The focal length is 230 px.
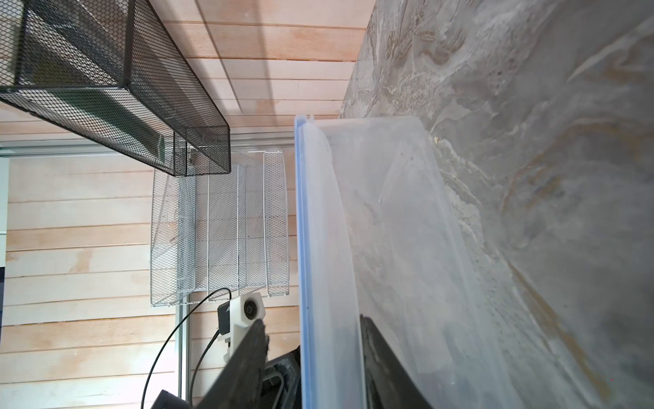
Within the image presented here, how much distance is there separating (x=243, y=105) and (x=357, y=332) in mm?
554

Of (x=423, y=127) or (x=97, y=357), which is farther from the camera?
(x=97, y=357)

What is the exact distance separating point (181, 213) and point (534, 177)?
654 millimetres

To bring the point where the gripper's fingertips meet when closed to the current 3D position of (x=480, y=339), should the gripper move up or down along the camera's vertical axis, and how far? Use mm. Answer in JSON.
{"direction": "down", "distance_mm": 23}

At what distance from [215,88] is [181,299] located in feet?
1.562

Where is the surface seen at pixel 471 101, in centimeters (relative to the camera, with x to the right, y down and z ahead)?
(8.8, -5.2, 12.8)

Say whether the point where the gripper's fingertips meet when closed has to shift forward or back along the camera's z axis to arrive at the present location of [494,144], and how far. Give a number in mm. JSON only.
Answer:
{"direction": "forward", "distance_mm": 19}

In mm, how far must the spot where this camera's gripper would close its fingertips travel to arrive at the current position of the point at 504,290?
97

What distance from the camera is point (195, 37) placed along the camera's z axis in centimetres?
36.4

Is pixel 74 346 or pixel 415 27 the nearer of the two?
pixel 415 27

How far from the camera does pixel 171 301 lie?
0.538m

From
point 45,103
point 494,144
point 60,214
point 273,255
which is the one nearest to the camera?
point 494,144

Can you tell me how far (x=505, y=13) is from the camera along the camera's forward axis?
0.104 meters

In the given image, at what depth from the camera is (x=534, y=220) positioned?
97 mm

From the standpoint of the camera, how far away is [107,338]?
0.610 metres

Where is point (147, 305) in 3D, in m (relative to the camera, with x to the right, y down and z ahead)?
(-0.452, 0.265, 0.623)

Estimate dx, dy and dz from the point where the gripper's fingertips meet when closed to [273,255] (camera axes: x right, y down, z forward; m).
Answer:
(-0.102, 0.074, 0.471)

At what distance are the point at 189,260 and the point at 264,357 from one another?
598 millimetres

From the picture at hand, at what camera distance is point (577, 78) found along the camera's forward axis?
0.079m

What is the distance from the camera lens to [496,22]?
109 mm

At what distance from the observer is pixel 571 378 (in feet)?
0.284

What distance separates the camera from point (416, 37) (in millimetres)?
179

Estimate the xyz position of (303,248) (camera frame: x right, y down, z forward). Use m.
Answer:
(-0.005, 0.019, 0.100)

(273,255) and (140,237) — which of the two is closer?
(273,255)

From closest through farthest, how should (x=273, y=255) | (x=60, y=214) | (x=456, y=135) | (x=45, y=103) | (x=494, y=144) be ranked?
1. (x=494, y=144)
2. (x=456, y=135)
3. (x=45, y=103)
4. (x=273, y=255)
5. (x=60, y=214)

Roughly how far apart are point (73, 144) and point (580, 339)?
0.943 meters

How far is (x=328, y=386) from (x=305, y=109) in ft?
1.806
